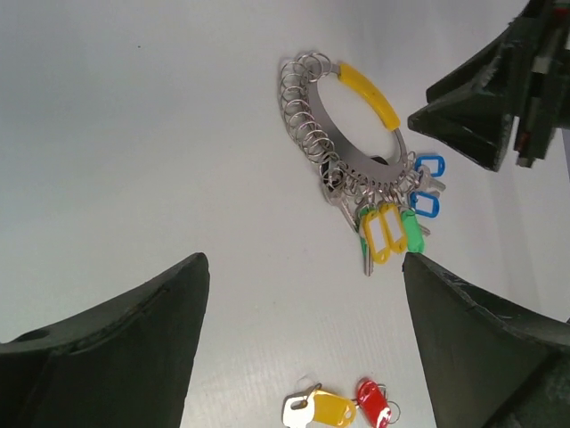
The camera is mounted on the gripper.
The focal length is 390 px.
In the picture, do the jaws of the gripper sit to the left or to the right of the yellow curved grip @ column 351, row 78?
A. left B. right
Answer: A
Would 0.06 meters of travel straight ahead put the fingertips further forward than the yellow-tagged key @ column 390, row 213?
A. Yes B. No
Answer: B
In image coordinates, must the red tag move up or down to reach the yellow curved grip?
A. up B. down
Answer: A
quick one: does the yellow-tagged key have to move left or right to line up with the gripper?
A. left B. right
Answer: A
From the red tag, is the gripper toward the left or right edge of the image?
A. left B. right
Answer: A
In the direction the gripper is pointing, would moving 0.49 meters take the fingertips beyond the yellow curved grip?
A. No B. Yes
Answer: B
